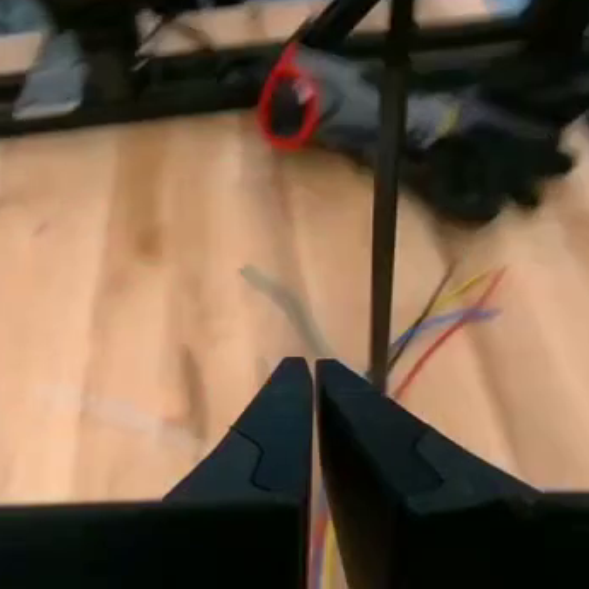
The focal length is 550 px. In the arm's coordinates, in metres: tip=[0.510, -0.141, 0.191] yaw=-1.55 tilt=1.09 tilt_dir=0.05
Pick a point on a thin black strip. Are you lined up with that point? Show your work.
Thin black strip: at (376, 359)
Spot straight below the gripper: below the picture
Offset right in the picture ~ 0.038 m
Offset up in the picture ~ 0.123 m
Picture right, in the arm's axes = (cos(yaw), sin(yaw)) = (cos(-1.55), sin(-1.55)) = (0.021, -1.000)
Picture up, in the arm's axes = (-sin(yaw), cos(yaw)) = (1.000, 0.021)
Move = offset right * picture right + offset up * picture up = 0.038 * (0.021, -1.000) + 0.123 * (1.000, 0.021) = (0.124, -0.035) m
New position = tip + move = (0.510, -0.141) + (0.124, -0.035) = (0.634, -0.176) m
Length of the move = sqrt(0.124**2 + (-0.035)**2) = 0.129 m
Lined up (within 0.02 m)? 0.129 >= 0.02, so no
